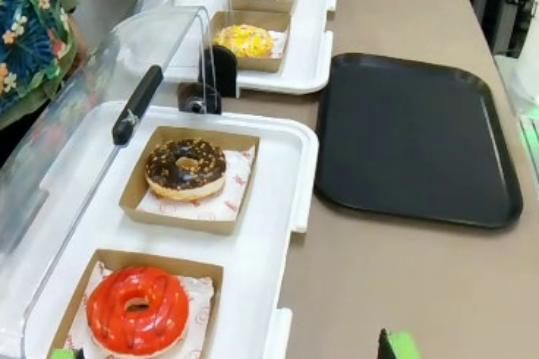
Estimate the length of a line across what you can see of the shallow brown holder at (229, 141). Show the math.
Actual span ≈ 13.5 cm
Endpoints: (133, 170), (251, 187)
Apparent span = √((251 - 133)² + (187 - 170)²) = 119 px
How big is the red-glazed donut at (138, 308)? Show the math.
Actual span ≈ 9.1 cm
Endpoints: (87, 312), (188, 312)
Apparent span = 188 - 87 = 101 px
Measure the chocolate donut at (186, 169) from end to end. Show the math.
Actual span ≈ 9.1 cm
Endpoints: (145, 169), (226, 169)
Apparent span = 226 - 145 = 81 px
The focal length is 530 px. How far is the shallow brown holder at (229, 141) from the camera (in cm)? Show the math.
Depth = focal length · actual span / apparent span = 530 · 13.5 / 119 = 60.1 cm
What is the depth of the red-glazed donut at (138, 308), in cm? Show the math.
Depth = focal length · actual span / apparent span = 530 · 9.1 / 101 = 47.8 cm
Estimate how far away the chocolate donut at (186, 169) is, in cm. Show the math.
Depth = focal length · actual span / apparent span = 530 · 9.1 / 81 = 59.5 cm
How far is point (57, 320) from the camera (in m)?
0.489
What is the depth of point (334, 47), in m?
0.837
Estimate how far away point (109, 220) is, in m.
0.582
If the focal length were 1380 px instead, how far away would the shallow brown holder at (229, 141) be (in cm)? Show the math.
Depth = focal length · actual span / apparent span = 1380 · 13.5 / 119 = 156.6 cm
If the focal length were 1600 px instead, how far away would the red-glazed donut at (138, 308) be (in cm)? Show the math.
Depth = focal length · actual span / apparent span = 1600 · 9.1 / 101 = 144.2 cm
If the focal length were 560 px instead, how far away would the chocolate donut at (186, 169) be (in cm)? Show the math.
Depth = focal length · actual span / apparent span = 560 · 9.1 / 81 = 62.9 cm
